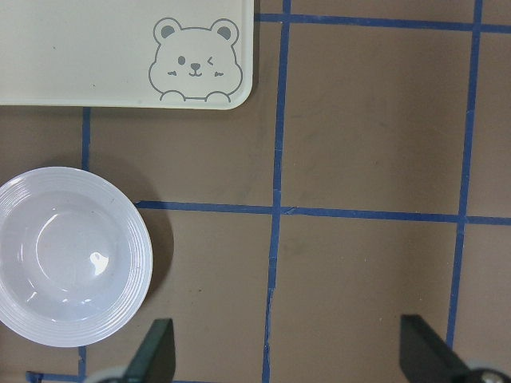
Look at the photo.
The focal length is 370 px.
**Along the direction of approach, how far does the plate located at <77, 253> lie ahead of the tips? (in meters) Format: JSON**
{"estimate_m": 0.314}

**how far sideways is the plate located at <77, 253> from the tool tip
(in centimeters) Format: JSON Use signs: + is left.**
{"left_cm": 24.6}

